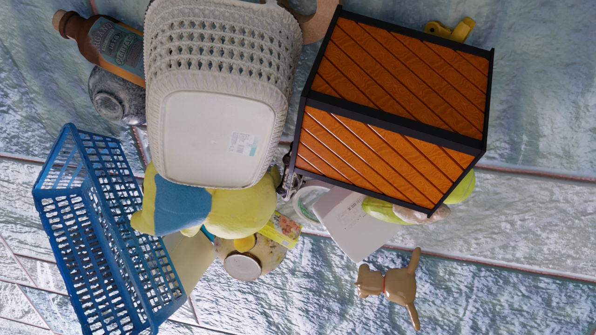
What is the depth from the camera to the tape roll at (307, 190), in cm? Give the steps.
Opposite edges: (317, 179), (305, 220)
Real size parallel to the image plane ≈ 7.0 cm
Apparent size = √((317 - 305)² + (220 - 179)²) = 43 px
Focal length ≈ 430 px
Depth = focal length · real size / apparent size = 430 · 7.0 / 43 = 70.0 cm
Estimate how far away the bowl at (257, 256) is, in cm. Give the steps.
Opposite edges: (216, 255), (287, 249)
Real size parallel to the image plane ≈ 13.2 cm
Apparent size = √((287 - 216)² + (255 - 249)²) = 71 px
Depth = focal length · real size / apparent size = 430 · 13.2 / 71 = 79.9 cm
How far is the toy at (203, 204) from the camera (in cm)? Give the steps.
Opposite edges: (142, 198), (276, 204)
Real size parallel to the image plane ≈ 20.2 cm
Apparent size = √((276 - 142)² + (204 - 198)²) = 134 px
Depth = focal length · real size / apparent size = 430 · 20.2 / 134 = 64.8 cm
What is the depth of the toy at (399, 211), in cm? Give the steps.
Opposite edges: (361, 205), (449, 214)
Real size parallel to the image plane ≈ 11.6 cm
Apparent size = √((449 - 361)² + (214 - 205)²) = 88 px
Depth = focal length · real size / apparent size = 430 · 11.6 / 88 = 56.7 cm
